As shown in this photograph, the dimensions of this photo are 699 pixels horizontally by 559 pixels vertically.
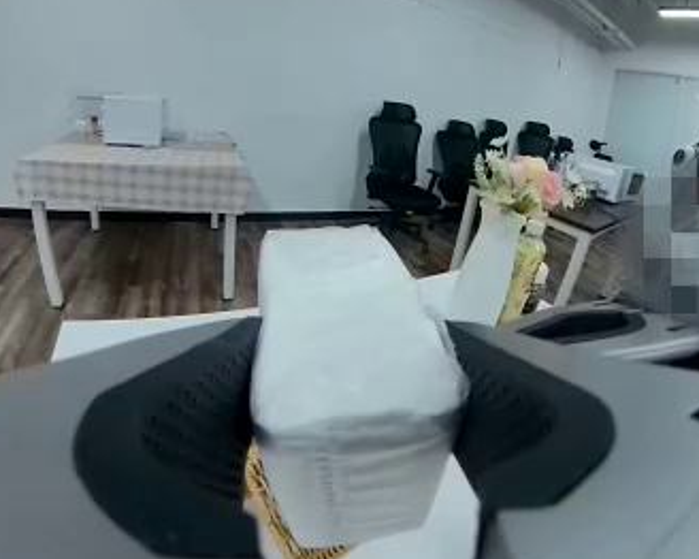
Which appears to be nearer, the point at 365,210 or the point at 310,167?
the point at 310,167

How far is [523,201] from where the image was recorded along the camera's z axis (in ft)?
1.384

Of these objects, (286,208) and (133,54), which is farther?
(286,208)

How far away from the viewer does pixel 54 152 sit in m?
1.060

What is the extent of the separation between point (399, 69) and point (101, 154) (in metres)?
2.379

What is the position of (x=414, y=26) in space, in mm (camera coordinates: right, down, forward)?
(598, -2165, 2186)

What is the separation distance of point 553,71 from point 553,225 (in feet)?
11.033

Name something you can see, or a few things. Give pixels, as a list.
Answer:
- white tissue pack (346,368)

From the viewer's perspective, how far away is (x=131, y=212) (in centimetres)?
212.8

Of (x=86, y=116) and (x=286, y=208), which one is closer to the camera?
(x=86, y=116)

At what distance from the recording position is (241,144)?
218.3 centimetres

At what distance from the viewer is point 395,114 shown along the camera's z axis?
237.6 centimetres

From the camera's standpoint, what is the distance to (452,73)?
8.469 feet

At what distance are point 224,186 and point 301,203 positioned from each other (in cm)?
135.7

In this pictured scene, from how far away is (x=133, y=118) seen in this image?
125.6 centimetres

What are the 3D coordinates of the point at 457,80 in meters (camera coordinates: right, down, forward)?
(1.098, -1.902, 2.642)

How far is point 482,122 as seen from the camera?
304.3cm

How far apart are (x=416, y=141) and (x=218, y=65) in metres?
1.754
